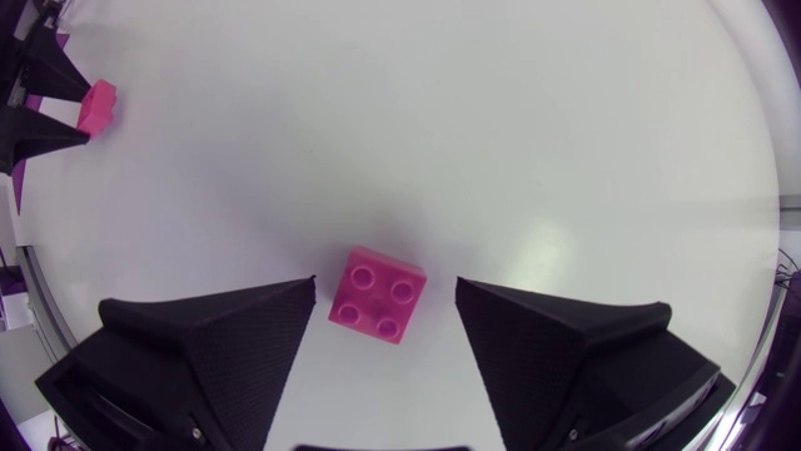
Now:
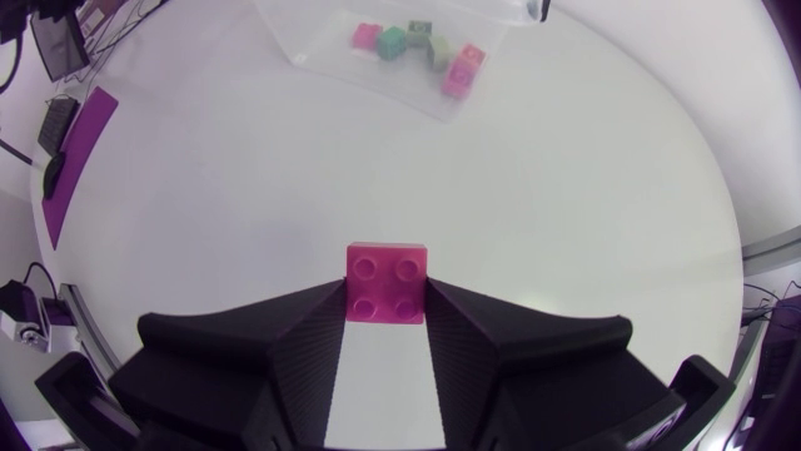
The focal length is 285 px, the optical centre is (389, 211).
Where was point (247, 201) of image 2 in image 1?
[164, 67]
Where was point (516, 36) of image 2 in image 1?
out of view
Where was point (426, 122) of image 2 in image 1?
out of view
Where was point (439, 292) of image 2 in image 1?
on the gripper
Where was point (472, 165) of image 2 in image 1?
out of view
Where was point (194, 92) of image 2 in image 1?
out of view
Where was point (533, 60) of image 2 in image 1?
out of view
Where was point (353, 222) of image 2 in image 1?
[305, 53]
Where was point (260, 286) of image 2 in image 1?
[167, 182]
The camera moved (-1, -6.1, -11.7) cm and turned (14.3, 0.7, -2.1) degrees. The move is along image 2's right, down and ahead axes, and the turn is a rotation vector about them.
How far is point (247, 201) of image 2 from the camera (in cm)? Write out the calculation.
Same point in image 1: (164, 67)
Lens distortion: too large to triangulate
Depth by eye: about 27.2 cm
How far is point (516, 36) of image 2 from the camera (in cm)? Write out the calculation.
Same point in image 1: out of view, so can't triangulate
Depth by eye: about 33.6 cm
